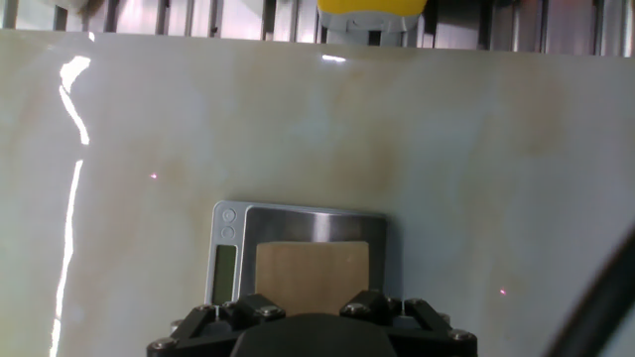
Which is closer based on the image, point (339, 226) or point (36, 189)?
point (339, 226)

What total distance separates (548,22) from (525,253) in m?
0.171

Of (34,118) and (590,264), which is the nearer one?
(590,264)

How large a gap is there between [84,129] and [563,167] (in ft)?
1.161

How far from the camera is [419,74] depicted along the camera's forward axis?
33.2 centimetres

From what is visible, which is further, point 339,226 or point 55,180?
point 55,180

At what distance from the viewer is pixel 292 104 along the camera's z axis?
0.335 m

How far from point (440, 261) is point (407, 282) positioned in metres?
0.028

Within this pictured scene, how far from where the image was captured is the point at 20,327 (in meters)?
0.336

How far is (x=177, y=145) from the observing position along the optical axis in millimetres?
337

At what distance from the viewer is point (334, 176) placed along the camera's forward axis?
1.087ft

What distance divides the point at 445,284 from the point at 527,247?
0.064 meters

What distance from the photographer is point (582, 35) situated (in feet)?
1.085

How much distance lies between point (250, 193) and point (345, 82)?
109mm

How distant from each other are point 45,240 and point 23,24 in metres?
0.166

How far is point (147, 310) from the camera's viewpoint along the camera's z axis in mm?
333

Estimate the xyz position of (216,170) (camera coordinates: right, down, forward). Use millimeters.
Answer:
(-78, -3, 335)

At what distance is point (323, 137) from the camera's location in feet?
1.092

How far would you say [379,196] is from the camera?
0.329 metres

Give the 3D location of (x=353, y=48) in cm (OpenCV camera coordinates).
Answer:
(2.5, -9.4, 33.5)

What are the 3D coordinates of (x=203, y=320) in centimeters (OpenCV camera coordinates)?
(-3.6, 4.5, 13.9)
